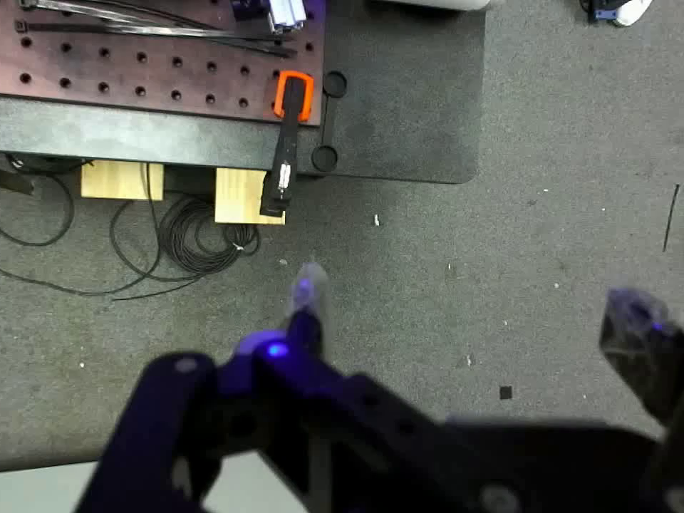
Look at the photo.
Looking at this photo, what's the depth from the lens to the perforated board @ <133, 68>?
0.40 m.
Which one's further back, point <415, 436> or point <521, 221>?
Point <521, 221>.
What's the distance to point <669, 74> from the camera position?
1.44 m.
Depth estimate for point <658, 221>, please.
1.45 m.
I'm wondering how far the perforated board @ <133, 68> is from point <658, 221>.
1.49 m.
